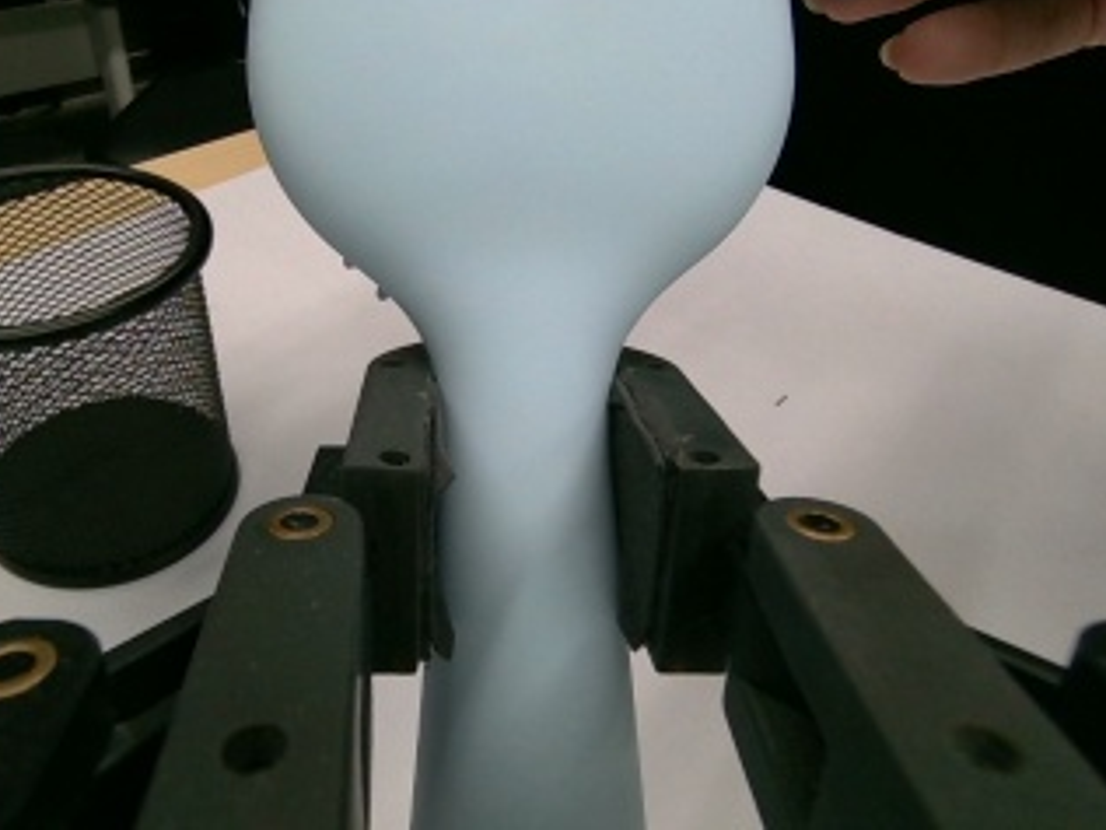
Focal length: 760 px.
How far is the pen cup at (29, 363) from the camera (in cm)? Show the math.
Physical size ≈ 12.3 cm
Endpoints: (8, 173), (55, 584)
Apparent size = √((55 − 8)² + (584 − 173)²) = 414 px
Distance = focal length × physical size ÷ apparent size = 760 × 12.3 ÷ 414 = 22.6 cm
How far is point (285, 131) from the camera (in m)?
0.110
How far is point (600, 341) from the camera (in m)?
0.100
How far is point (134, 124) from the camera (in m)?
1.004
